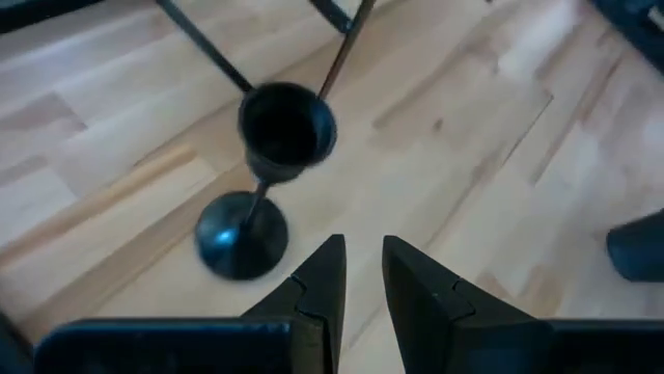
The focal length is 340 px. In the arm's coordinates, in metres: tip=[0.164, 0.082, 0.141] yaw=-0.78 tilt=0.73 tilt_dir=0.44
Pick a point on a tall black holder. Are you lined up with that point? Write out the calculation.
Tall black holder: at (250, 252)
Spot straight below the gripper: (290, 279)
Offset right in the image ~ -0.030 m
Offset up in the image ~ 0.017 m
Image right, in the arm's axes = (cos(yaw), sin(yaw)) = (cos(-0.78), sin(-0.78)) = (0.711, -0.703)
Image up, in the arm's axes = (-sin(yaw), cos(yaw)) = (0.703, 0.711)
Move = offset right * image right + offset up * image up = -0.030 * (0.711, -0.703) + 0.017 * (0.703, 0.711) = (-0.009, 0.033) m
Target = tip + move = (0.164, 0.082) + (-0.009, 0.033) = (0.155, 0.115) m
Distance to move = sqrt((-0.009)**2 + 0.033**2) = 0.034 m
Lined up (within 0.02 m)? 0.034 >= 0.02, so no
